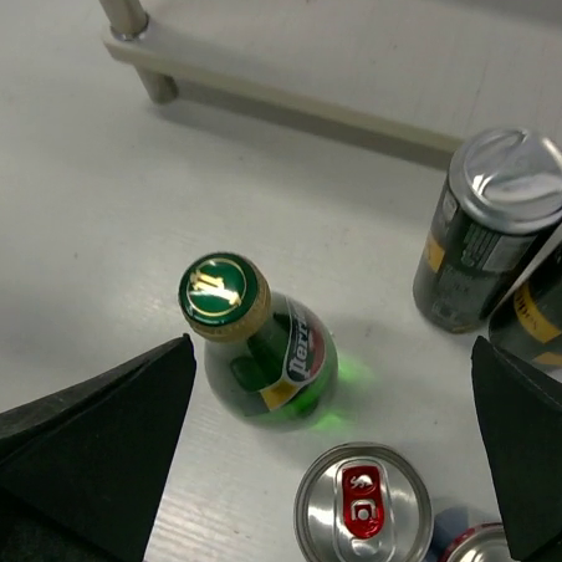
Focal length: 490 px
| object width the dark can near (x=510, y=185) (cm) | 5.3 |
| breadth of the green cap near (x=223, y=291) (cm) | 2.8 |
